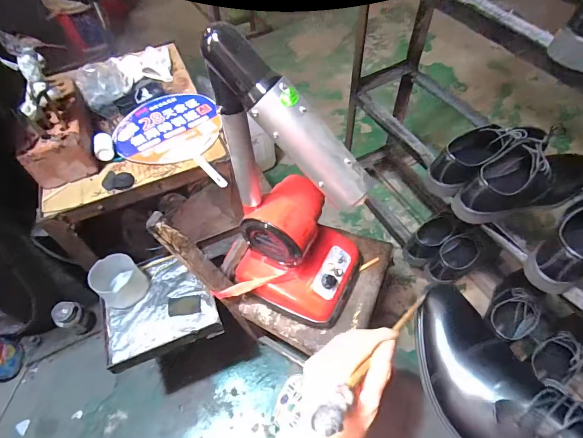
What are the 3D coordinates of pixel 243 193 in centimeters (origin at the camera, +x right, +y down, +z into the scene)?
(-7.5, -4.0, 55.5)

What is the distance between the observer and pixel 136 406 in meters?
0.860

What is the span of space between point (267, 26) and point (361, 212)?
115.0cm

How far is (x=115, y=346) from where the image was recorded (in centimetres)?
69.1

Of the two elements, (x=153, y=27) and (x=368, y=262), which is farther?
(x=153, y=27)

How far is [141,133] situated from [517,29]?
26.23 inches

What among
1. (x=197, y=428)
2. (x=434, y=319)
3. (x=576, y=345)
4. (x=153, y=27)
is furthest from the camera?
(x=153, y=27)

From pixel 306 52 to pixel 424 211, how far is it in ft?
3.590

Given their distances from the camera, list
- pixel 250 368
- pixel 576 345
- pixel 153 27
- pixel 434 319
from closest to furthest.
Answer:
1. pixel 434 319
2. pixel 576 345
3. pixel 250 368
4. pixel 153 27

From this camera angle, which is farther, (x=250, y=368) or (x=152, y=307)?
(x=250, y=368)

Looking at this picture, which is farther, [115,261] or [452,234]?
[452,234]

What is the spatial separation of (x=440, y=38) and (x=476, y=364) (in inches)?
66.37

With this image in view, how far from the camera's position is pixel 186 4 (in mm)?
1829

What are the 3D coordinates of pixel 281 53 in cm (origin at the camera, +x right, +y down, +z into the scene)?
(-5.3, -85.6, 182.3)

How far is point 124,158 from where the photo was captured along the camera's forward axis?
27.23 inches

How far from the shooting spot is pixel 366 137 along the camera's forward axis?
4.532 ft

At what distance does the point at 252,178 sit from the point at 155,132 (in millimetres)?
312

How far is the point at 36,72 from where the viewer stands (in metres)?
0.578

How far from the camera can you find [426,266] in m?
0.891

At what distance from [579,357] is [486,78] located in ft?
4.223

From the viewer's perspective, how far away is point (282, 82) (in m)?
0.379

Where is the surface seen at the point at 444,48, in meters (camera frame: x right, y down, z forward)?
(0.714, -0.793, 1.644)

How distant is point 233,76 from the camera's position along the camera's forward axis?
380 mm
